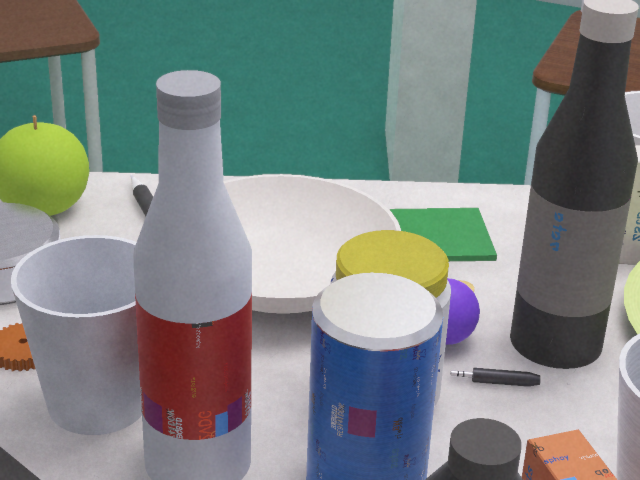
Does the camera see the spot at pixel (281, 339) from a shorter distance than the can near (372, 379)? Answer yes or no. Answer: No.
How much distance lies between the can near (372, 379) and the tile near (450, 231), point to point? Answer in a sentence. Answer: In the real scene, the can near (372, 379) and the tile near (450, 231) are separated by 0.326 m, point to point.
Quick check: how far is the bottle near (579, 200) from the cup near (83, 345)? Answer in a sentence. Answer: Measured in 3D, the distance from the bottle near (579, 200) to the cup near (83, 345) is 0.295 m.
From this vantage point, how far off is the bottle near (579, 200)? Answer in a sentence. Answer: From the lens, the bottle near (579, 200) is about 0.713 m away.
